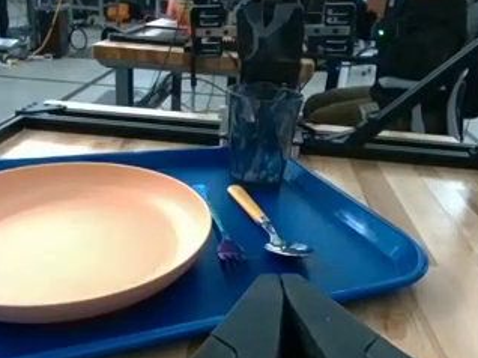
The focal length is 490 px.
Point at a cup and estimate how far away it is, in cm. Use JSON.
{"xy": [263, 104], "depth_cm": 55.3}
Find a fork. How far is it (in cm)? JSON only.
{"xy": [230, 253], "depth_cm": 44.4}
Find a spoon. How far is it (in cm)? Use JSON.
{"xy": [281, 247], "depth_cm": 46.1}
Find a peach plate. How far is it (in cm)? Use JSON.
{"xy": [47, 244], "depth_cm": 43.5}
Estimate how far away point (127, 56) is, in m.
1.67
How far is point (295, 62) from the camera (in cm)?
53.8
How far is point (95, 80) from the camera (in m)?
4.46
